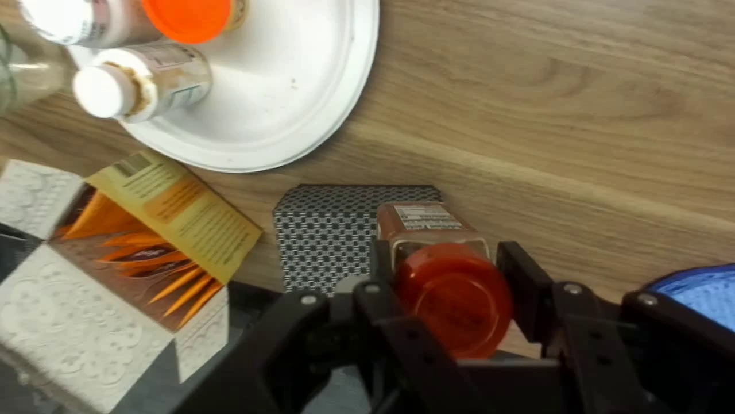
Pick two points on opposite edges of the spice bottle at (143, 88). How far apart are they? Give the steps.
Real size ≈ 4.2 cm
Edges: (137, 46), (148, 119)
Size in pixels = √((148 - 137)² + (119 - 46)²) = 74 px
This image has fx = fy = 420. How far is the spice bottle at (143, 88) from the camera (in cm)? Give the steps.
Depth = focal length · real size / size in pixels = 420 · 4.2 / 74 = 23.8 cm
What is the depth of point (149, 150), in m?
0.323
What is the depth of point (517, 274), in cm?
14.9
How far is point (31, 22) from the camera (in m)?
0.222
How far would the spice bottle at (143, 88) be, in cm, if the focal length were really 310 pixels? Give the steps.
Depth = focal length · real size / size in pixels = 310 · 4.2 / 74 = 17.6 cm
